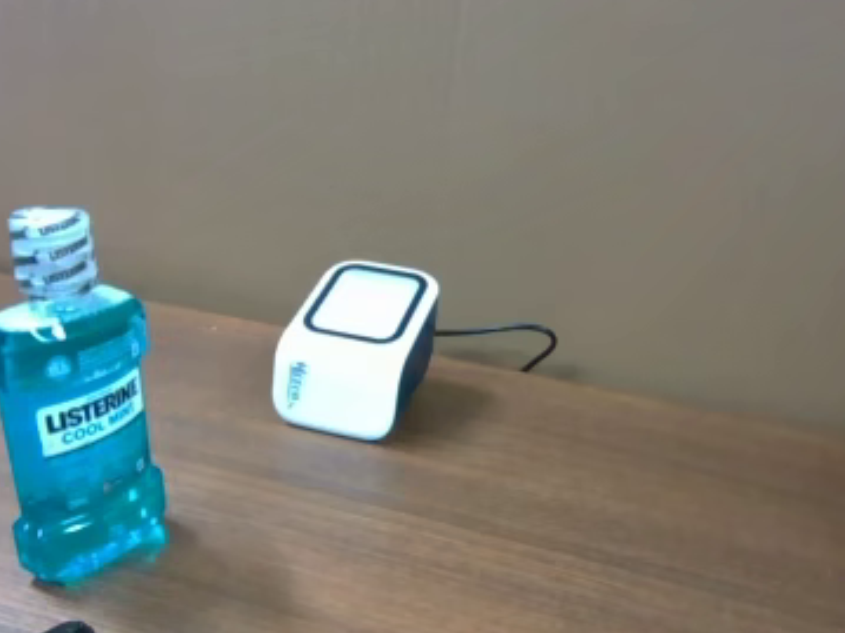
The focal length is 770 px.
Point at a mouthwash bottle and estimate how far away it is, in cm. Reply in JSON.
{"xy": [60, 347], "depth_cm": 32.4}
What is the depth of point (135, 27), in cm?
64.4
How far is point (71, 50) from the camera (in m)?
0.666
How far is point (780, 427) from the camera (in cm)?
60.5
